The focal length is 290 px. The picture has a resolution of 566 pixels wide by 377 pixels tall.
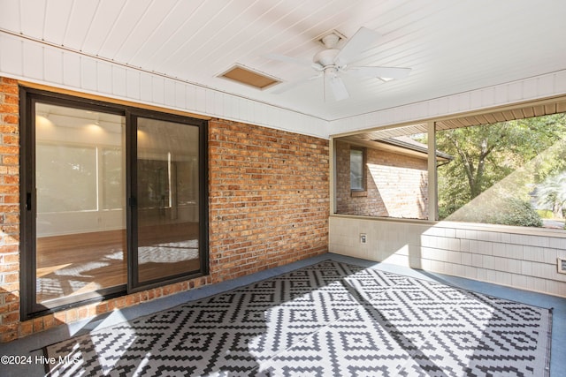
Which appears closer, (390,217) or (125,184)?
(125,184)

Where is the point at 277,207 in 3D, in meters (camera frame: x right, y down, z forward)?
(-0.10, 0.33, 4.93)

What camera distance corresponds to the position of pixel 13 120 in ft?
8.52

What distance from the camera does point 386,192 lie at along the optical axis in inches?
265

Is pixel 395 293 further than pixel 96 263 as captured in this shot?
No

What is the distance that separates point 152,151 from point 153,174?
28 cm

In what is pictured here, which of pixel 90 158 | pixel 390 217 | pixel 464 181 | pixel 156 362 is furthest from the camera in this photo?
pixel 90 158

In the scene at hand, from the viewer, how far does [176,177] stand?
3.73m

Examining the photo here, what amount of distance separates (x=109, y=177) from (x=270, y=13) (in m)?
4.96

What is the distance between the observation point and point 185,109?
3.71 metres

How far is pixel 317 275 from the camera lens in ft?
14.3

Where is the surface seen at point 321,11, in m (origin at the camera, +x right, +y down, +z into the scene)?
(0.30, -1.36, 2.23)

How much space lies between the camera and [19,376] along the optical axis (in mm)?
2064

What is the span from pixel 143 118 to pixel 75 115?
6.92 feet

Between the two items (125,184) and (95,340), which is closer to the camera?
(95,340)

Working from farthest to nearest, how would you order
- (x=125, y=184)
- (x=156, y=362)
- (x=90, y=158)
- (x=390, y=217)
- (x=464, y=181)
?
(x=90, y=158) → (x=390, y=217) → (x=464, y=181) → (x=125, y=184) → (x=156, y=362)

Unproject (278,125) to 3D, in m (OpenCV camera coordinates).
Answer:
(-0.08, -1.07, 4.91)

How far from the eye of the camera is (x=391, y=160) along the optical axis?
6.90 meters

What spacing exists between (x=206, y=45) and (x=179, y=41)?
0.24m

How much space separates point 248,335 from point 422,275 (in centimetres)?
300

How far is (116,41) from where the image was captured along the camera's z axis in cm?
270

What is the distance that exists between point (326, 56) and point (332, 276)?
3057mm

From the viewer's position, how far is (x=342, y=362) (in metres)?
2.23
